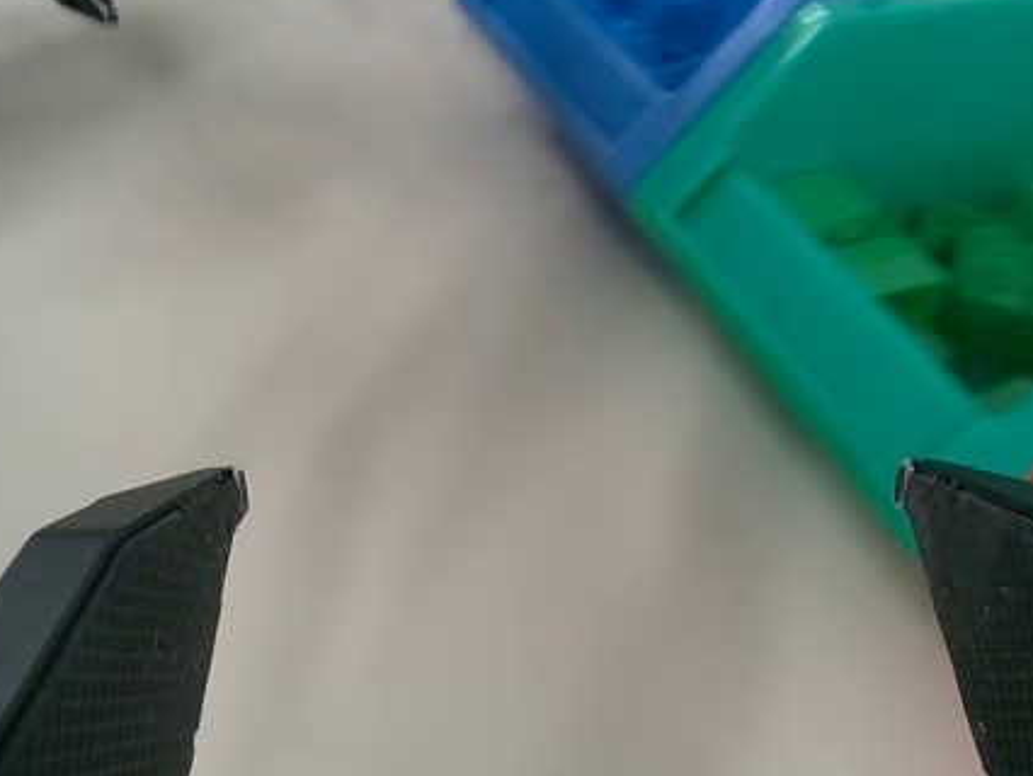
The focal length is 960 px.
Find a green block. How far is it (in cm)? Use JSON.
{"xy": [828, 200], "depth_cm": 24.6}
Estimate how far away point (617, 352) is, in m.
0.256
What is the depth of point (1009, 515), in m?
0.082
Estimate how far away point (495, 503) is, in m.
0.220
